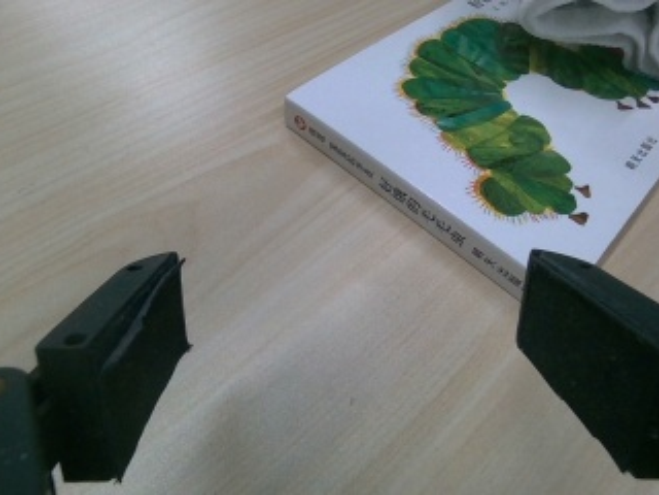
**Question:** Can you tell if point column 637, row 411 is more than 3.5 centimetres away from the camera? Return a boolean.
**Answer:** true

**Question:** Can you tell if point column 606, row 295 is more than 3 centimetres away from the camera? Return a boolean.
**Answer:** true

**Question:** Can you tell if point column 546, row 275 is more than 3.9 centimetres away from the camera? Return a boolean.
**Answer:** true

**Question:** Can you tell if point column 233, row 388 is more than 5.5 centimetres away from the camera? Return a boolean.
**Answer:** true

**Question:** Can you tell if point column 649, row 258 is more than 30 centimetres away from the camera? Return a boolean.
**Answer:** false

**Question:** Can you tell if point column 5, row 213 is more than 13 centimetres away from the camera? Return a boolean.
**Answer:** true

